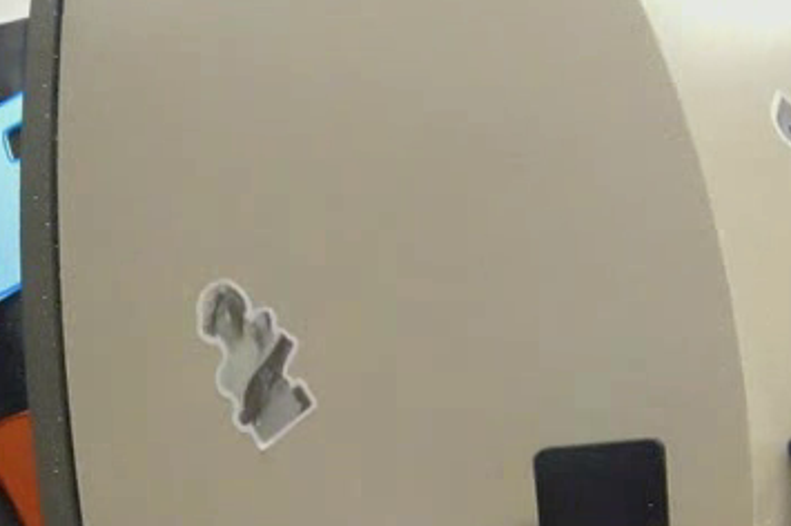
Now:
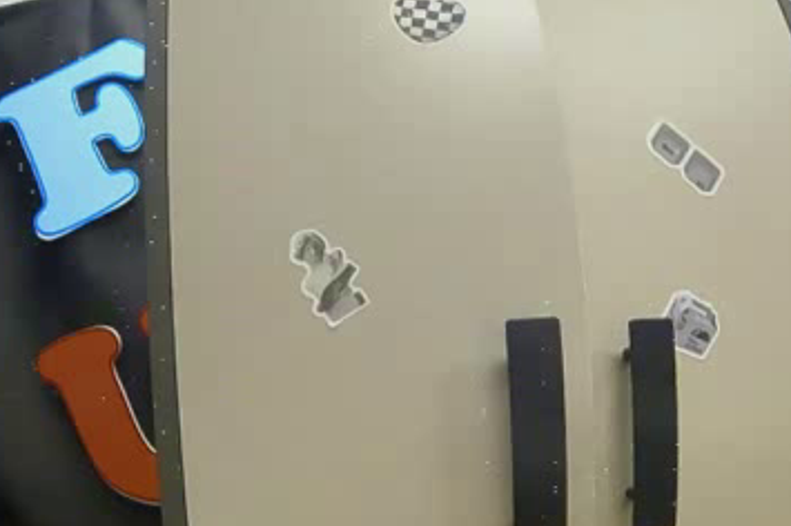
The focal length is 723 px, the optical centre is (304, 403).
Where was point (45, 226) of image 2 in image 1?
out of view
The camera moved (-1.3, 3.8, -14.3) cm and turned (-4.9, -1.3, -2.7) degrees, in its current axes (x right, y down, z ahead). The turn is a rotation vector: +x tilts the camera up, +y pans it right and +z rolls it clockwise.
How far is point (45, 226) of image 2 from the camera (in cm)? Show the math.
Match in image 1: out of view, so can't triangulate
Depth ≈ 101.3 cm
